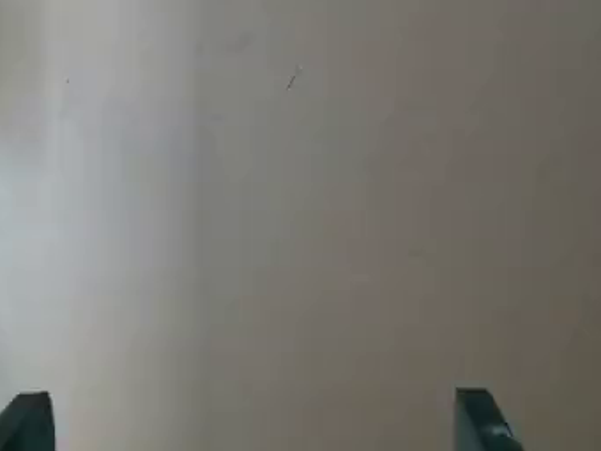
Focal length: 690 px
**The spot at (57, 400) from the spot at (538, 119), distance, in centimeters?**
Approximately 50.5 centimeters.

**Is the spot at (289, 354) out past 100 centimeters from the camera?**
No.

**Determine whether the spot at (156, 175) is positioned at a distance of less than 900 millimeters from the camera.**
Yes.

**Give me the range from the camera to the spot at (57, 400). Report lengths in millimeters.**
Approximately 651 millimeters.

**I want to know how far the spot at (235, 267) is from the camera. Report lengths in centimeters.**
Approximately 62.0 centimeters.

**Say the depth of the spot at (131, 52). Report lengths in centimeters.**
Approximately 57.3 centimeters.

